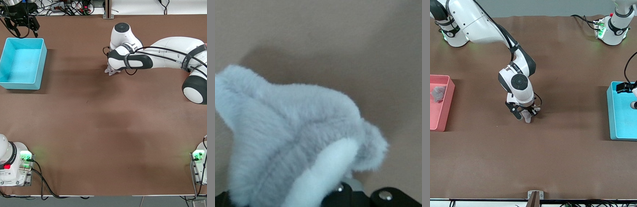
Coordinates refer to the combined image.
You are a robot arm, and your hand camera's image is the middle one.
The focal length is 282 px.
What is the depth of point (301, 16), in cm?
16.1
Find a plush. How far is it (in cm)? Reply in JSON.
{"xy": [292, 139], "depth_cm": 12.0}
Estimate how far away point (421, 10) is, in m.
0.15
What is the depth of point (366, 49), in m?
0.16
